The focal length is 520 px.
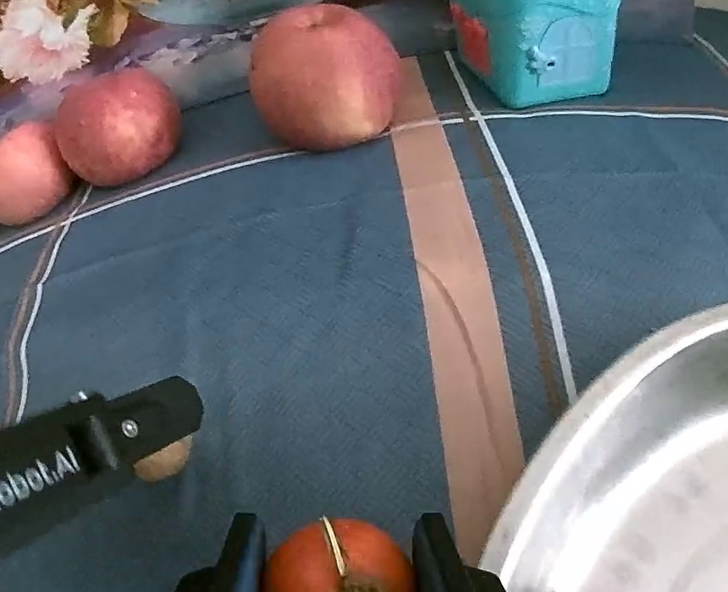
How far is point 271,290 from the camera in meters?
0.203

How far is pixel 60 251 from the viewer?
10.04 inches

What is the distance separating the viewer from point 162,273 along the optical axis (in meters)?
0.224

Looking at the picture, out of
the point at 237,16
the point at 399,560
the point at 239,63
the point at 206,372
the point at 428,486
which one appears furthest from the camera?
the point at 239,63

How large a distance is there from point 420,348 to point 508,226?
0.064 meters

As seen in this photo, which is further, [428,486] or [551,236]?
[551,236]

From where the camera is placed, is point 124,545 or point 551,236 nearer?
point 124,545

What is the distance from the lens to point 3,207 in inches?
10.54

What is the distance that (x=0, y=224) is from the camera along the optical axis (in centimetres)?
29.9

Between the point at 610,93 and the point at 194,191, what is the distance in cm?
23.1

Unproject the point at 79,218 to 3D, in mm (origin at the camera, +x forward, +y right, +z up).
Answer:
(271, -164, 52)

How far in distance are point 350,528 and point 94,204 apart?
0.254 m

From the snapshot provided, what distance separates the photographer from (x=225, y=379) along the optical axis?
184 millimetres

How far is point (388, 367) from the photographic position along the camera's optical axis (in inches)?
6.80

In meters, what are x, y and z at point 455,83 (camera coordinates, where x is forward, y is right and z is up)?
(0.279, 0.053, 0.124)

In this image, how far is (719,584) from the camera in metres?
0.113

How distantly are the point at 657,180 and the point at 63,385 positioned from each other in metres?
0.280

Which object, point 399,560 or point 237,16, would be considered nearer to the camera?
point 399,560

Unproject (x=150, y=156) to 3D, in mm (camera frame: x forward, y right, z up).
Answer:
(269, -117, 83)

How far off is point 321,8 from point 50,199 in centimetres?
19.6

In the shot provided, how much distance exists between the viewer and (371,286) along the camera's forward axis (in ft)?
0.635

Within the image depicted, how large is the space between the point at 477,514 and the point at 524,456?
23 millimetres

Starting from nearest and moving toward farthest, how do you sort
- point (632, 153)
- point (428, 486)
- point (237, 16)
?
point (428, 486) < point (632, 153) < point (237, 16)
